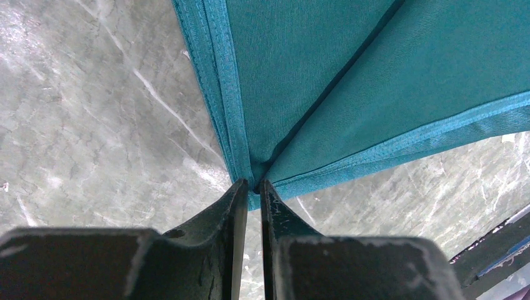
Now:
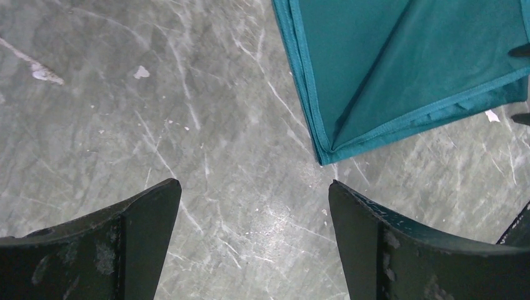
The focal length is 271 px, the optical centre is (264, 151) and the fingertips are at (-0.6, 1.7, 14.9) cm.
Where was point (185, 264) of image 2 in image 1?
out of view
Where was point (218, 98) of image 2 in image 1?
[18, 101]
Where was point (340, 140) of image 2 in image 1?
[278, 176]
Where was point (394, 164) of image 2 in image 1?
[356, 198]
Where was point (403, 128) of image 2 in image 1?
[383, 158]
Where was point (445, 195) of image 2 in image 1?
[411, 226]
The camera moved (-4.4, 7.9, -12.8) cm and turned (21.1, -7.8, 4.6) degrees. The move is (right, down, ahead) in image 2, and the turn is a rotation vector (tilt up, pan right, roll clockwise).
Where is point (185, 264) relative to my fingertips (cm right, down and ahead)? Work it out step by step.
Match in image 1: out of view, so can't triangulate
Depth ~ 27.2 cm
Right of the camera = (x - centre x) * depth / focal length = (185 - 264) * 27.2 / 271 = -7.9 cm
Down from the camera = (y - centre y) * depth / focal length = (264 - 151) * 27.2 / 271 = 11.3 cm
Offset = (right, down, depth) - fingertips = (-7.9, 11.3, 27.2) - (-0.6, 1.7, 14.9) = (-7.3, 9.6, 12.3) cm
Would closing now pinch that exact spot? no
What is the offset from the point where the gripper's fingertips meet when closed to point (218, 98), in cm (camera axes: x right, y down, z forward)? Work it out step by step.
Match in image 1: (18, 101)
Lens distortion: small
Without the rotation = (18, 101) rotated by (-21.1, 7.8, -4.6) degrees = (77, 219)
Parallax in x = 77 - 218 = -141 px
Pixels from centre = 77 - 264 = -187 px
Depth = (focal length * move right - pixels from centre * move ahead) / parallax = (271 * (-4.4) - (-187) * (-12.8)) / (-141) = (-1192.4 - 2393.6) / (-141) = -3586 / (-141) = 25.4 cm
Right of the camera = (x - centre x) * depth / focal length = (218 - 264) * 25.4 / 271 = -4.3 cm
Down from the camera = (y - centre y) * depth / focal length = (98 - 151) * 25.4 / 271 = -5.0 cm
Offset = (right, down, depth) - fingertips = (-4.3, -5.0, 25.4) - (-0.6, 1.7, 14.9) = (-3.7, -6.7, 10.5) cm
Would closing now pinch that exact spot? no
